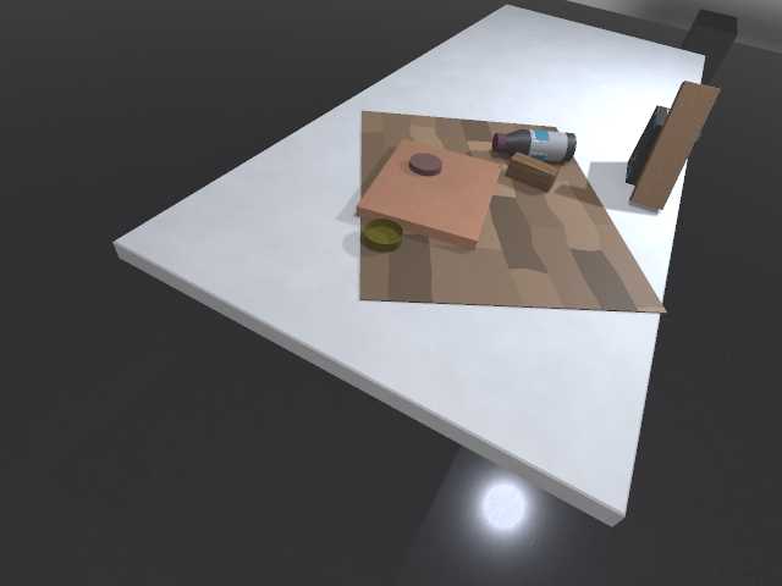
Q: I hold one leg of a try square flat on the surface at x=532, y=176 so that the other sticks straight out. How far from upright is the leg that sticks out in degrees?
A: 90°.
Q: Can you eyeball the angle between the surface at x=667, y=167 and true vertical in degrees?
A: 27°.
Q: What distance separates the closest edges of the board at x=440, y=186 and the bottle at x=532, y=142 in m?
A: 0.037 m.
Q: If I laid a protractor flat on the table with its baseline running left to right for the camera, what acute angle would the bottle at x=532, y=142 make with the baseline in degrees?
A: 3°.
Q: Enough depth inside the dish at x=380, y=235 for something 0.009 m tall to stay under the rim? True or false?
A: True.
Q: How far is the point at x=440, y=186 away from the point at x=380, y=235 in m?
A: 0.135 m.
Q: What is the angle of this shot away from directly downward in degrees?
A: 44°.
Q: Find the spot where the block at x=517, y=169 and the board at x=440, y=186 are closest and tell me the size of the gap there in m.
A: 0.009 m.
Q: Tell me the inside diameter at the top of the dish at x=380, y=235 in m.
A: 0.049 m.
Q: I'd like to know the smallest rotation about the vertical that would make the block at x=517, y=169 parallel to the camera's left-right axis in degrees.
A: 32°.
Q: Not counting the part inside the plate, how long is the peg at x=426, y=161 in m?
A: 0.010 m.
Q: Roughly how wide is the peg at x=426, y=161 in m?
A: 0.049 m.
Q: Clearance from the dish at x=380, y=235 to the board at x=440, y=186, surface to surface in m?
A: 0.005 m.
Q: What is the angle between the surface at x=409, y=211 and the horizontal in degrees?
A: 0°.
